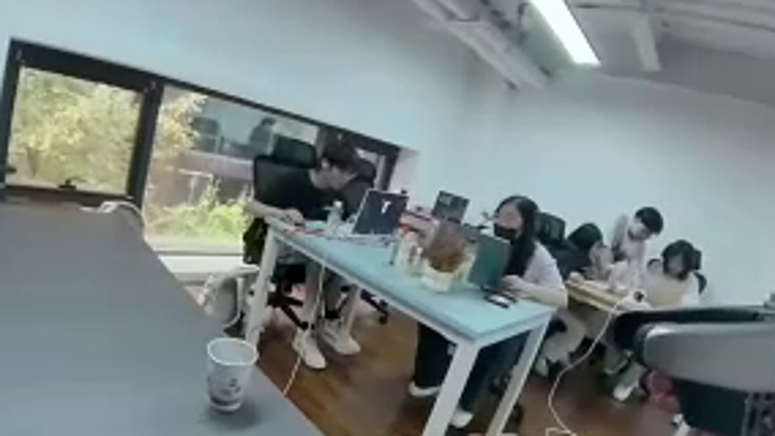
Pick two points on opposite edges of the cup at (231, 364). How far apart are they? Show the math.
True span ≈ 10.4 cm
Opposite edges: (231, 339), (231, 410)
Apparent span = 410 - 339 = 71 px
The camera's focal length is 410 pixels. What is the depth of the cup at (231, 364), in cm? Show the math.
Distance = focal length * true span / apparent span = 410 * 10.4 / 71 = 60.1 cm
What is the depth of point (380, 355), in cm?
253.1
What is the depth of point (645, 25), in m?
2.464
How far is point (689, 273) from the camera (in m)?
2.700
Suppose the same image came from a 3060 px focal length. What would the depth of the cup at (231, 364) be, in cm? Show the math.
Distance = focal length * true span / apparent span = 3060 * 10.4 / 71 = 448.2 cm
